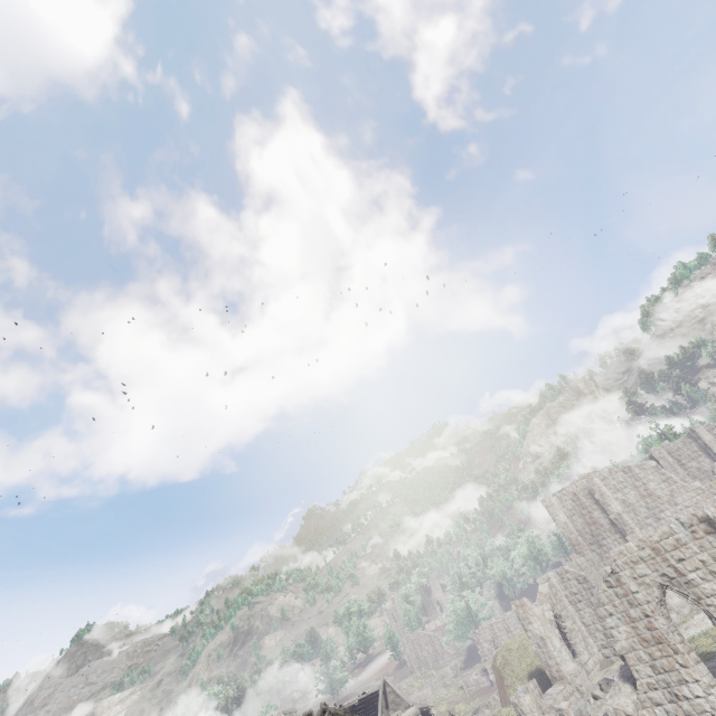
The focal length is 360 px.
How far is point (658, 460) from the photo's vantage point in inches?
1534

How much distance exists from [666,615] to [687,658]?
1.51 meters

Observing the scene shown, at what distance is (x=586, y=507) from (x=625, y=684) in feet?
68.8

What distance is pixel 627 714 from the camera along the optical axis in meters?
16.2

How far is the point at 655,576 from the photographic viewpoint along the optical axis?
16859 millimetres

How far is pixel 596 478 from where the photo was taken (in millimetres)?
35594

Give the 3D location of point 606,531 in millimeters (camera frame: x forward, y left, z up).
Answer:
(34531, -24010, -16780)

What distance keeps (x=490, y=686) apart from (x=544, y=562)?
3171 cm

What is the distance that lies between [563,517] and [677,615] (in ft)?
38.1

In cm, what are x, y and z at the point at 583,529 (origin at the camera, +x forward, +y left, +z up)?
(3597, -2265, -1725)

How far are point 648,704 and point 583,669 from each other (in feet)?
30.1

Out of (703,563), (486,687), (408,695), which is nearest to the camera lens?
(703,563)

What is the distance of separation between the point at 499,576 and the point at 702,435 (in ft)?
157

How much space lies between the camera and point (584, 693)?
70.7 feet

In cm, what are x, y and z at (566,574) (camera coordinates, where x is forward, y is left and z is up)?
(2795, -1629, -1690)

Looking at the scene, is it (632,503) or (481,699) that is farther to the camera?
(481,699)

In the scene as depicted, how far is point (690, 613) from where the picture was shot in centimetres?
2545

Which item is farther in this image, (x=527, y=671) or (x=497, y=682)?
(x=497, y=682)

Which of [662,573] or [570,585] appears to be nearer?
[662,573]

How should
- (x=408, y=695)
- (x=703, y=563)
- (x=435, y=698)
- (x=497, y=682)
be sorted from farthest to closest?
(x=408, y=695) → (x=435, y=698) → (x=497, y=682) → (x=703, y=563)

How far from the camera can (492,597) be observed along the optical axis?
71.5 meters

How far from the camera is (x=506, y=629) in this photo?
145 feet

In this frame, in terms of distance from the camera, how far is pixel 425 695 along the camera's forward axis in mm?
52688
